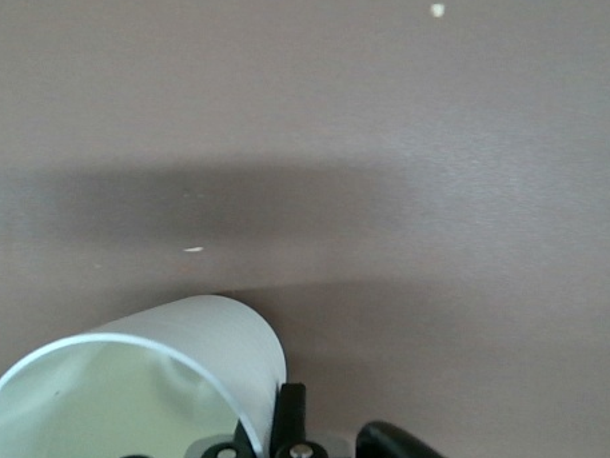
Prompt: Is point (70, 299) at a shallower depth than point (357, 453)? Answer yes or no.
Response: no

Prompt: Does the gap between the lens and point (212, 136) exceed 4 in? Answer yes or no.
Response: yes

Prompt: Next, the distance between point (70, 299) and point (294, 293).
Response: Around 3.5 in.

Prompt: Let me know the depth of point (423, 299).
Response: Somewhere near 7.6 in.

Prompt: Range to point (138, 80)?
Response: Close to 7.7 in.

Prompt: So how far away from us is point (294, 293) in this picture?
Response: Somewhere near 7.7 in.

